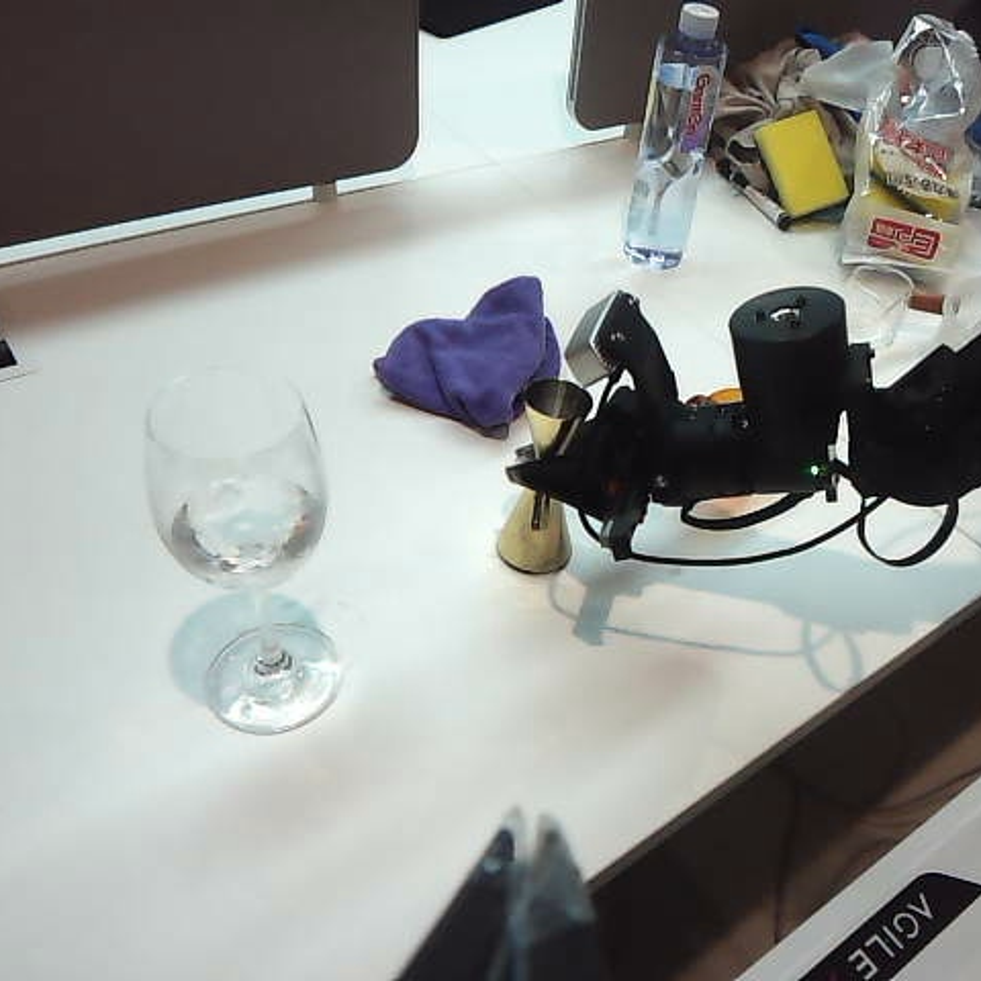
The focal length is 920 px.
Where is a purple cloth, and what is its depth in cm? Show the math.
Position in the image: (460, 368)
Edge pixels: (410, 401), (554, 336)
Size in the image = √((554 − 410)² + (401 − 336)²) = 158 px
Physical size ≈ 13.0 cm
Distance = focal length × physical size ÷ size in the image = 920 × 13.0 ÷ 158 = 75.7 cm
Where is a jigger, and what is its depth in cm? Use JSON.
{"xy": [532, 540], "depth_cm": 62.1}
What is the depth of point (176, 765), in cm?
50.4
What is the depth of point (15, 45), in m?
0.684
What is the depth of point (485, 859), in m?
0.489
